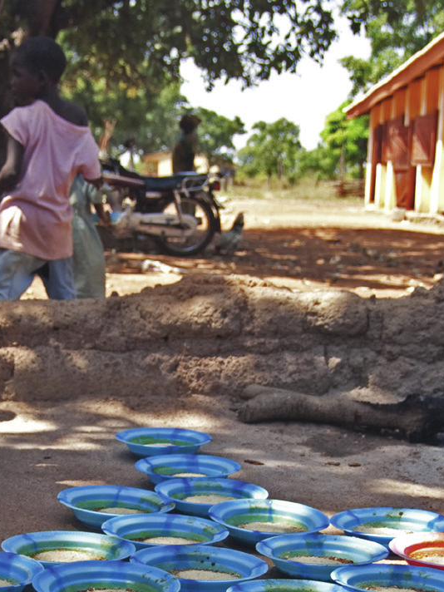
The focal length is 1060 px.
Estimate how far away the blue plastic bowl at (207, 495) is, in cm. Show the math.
Endpoints: (157, 494), (268, 494)
Actual span ~ 33.5 cm
Span in the image = 268 - 157 = 111 px
Distance from the camera = focal length * actual span / span in the image = 1060 * 33.5 / 111 = 319.9 cm
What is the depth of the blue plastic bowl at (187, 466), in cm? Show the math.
Endpoints: (139, 471), (238, 463)
Actual span ~ 32.4 cm
Span in the image = sqrt((238 - 139)**2 + (471 - 463)**2) = 99 px
Distance from the camera = focal length * actual span / span in the image = 1060 * 32.4 / 99 = 346.9 cm
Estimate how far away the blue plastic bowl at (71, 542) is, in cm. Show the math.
Endpoints: (8, 551), (127, 541)
Actual span ~ 31.0 cm
Span in the image = sqrt((127 - 8)**2 + (551 - 541)**2) = 119 px
Distance from the camera = focal length * actual span / span in the image = 1060 * 31.0 / 119 = 276.1 cm
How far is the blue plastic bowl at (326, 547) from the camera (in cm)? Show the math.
Endpoints: (255, 548), (388, 556)
Actual span ~ 34.0 cm
Span in the image = sqrt((388 - 255)**2 + (556 - 548)**2) = 133 px
Distance from the camera = focal length * actual span / span in the image = 1060 * 34.0 / 133 = 271.0 cm
